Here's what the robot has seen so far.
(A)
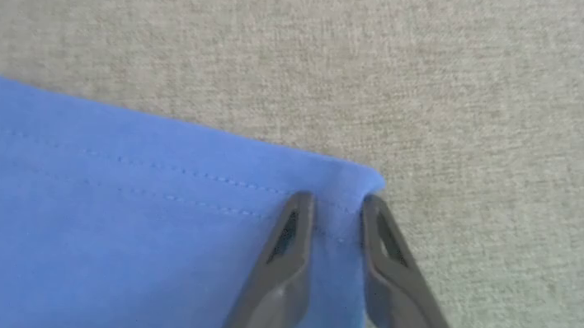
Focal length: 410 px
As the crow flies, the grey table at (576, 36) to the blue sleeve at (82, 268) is 5.4 inches.
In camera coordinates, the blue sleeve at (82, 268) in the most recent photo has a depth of 3.7 inches.
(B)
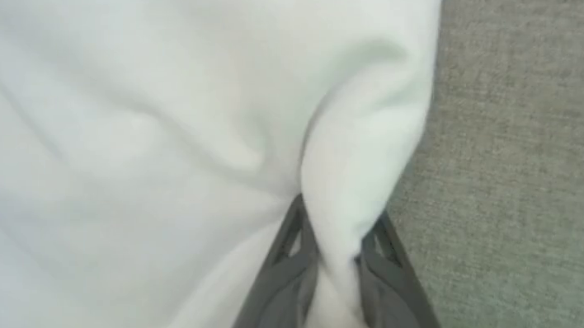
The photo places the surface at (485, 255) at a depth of 3.7 inches.
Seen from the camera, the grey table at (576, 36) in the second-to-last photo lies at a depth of 4.1 inches.
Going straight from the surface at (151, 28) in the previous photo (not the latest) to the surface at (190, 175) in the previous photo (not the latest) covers 1.6 inches.
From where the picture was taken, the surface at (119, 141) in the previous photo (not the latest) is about 3.9 inches away.
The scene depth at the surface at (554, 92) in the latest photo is 3.6 inches.
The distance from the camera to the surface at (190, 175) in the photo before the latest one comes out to 3.8 inches.
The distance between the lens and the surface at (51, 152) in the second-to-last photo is 3.8 inches.
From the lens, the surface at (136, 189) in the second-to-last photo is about 3.8 inches away.
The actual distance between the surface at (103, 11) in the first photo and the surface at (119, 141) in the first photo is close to 1.5 inches.
